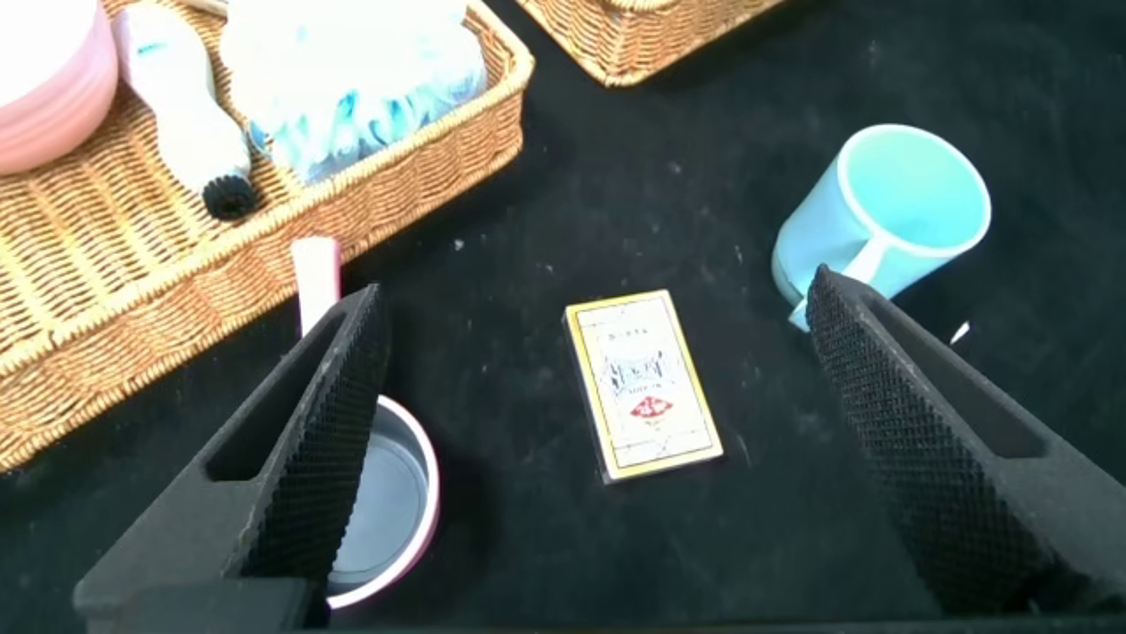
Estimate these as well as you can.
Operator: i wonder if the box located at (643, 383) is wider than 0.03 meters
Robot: Yes.
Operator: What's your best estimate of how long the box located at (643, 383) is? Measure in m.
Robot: 0.10
